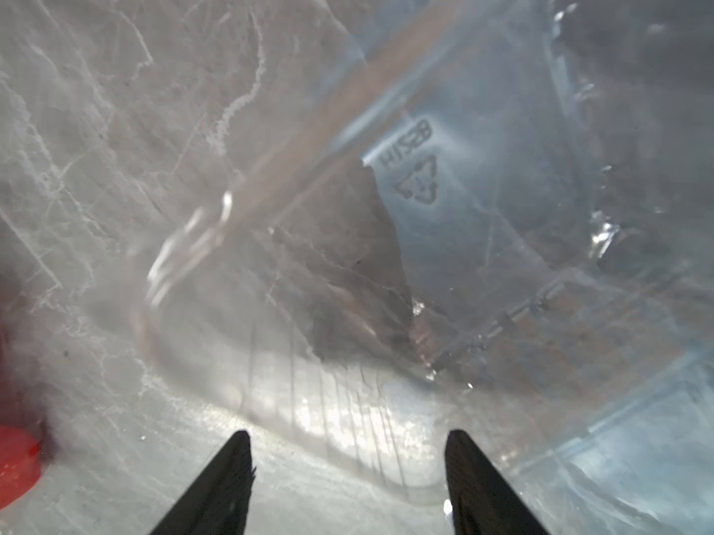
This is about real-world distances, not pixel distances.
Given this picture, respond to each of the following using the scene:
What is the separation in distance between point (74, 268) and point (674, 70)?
0.674 feet

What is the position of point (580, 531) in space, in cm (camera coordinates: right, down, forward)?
(7.8, 8.6, 12.0)

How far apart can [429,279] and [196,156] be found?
8.8 cm

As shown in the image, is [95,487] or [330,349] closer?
[330,349]

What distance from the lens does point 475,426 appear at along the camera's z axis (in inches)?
4.64

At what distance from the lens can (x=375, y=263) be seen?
0.368 ft

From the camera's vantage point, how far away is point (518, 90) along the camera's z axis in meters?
0.10

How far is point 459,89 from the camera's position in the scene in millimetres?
100

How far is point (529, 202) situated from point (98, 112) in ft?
0.48

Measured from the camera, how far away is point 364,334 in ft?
0.38

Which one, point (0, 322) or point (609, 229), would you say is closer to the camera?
point (609, 229)

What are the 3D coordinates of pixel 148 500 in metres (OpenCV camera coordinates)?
(-0.088, 0.091, 0.141)

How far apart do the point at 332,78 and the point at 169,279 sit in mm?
87

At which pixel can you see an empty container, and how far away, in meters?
(337,411), 0.123 meters

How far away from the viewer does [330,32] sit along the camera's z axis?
101mm

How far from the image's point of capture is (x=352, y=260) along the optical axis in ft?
0.37

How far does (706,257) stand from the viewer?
0.10 m
